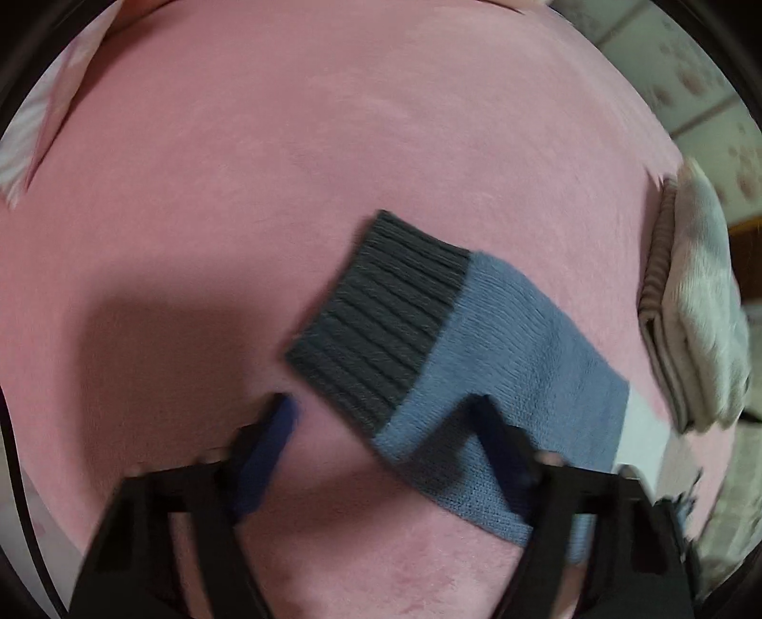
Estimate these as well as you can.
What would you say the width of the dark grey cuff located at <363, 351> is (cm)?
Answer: approximately 4.2 centimeters
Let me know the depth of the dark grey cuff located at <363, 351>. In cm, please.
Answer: approximately 10.6 centimeters
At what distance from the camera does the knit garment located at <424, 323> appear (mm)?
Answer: approximately 112 millimeters
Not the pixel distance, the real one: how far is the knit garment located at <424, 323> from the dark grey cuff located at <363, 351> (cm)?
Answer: approximately 2.6 centimeters
